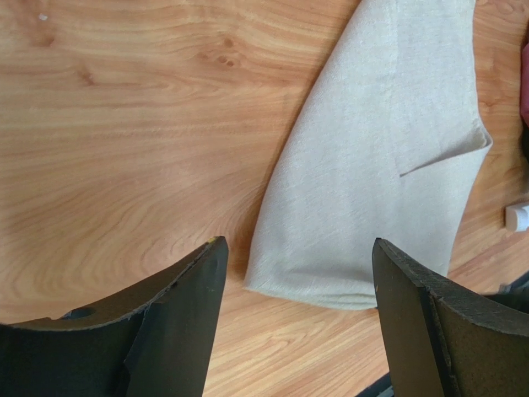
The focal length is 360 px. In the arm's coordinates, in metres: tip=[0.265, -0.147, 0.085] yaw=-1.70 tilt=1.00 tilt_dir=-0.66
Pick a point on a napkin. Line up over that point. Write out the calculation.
Napkin: pixel (374, 166)
Where the gripper would land: (216, 226)
Offset right in the picture ≈ 0.135 m
Offset up in the picture ≈ 0.040 m
Picture right, in the arm's axes = (cos(yaw), sin(yaw)) = (cos(-1.70), sin(-1.70)) = (-0.129, -0.992)
Picture up, in the arm's axes = (-sin(yaw), cos(yaw)) = (0.992, -0.129)
Move = offset right × picture right + offset up × picture up = 0.135 × (-0.129, -0.992) + 0.040 × (0.992, -0.129) = (0.022, -0.139) m
Goal = tip + move = (0.265, -0.147) + (0.022, -0.139) = (0.287, -0.286) m
Distance to move = √(0.022² + (-0.139)²) = 0.141 m
Lined up to begin with (within 0.02 m)? 0.141 ≥ 0.02, so no
